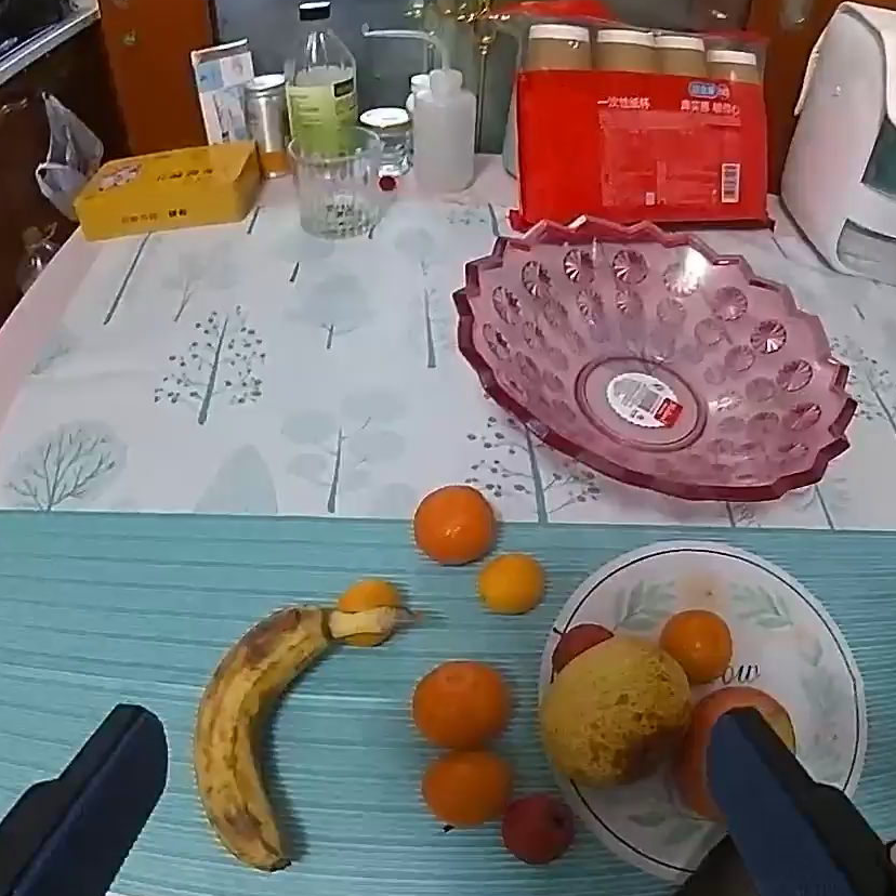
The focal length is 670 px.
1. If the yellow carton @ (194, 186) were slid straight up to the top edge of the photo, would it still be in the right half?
No
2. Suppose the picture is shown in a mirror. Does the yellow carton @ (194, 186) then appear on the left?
No
